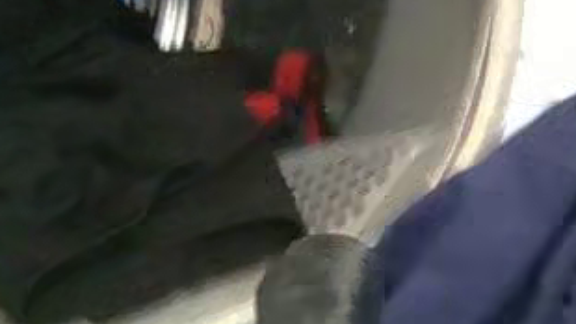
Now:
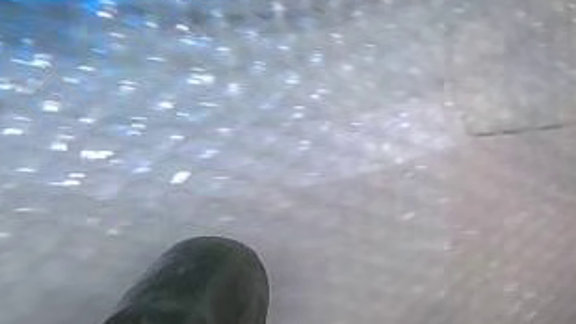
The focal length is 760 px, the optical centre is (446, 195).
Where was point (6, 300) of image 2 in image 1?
out of view
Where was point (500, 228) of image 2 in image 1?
out of view
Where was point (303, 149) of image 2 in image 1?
out of view
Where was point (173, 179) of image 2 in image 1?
out of view
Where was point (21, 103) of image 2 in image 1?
out of view
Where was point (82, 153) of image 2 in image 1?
out of view
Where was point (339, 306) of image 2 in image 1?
out of view
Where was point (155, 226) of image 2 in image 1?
out of view
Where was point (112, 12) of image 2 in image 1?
out of view
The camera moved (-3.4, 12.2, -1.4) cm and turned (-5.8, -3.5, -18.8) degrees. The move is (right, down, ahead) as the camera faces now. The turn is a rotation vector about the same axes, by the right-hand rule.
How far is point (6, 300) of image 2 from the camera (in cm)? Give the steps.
In image 1: out of view, so can't triangulate
Depth by eye ≈ 19.0 cm
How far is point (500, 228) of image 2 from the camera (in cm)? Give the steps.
In image 1: out of view, so can't triangulate
Depth by eye ≈ 27.8 cm
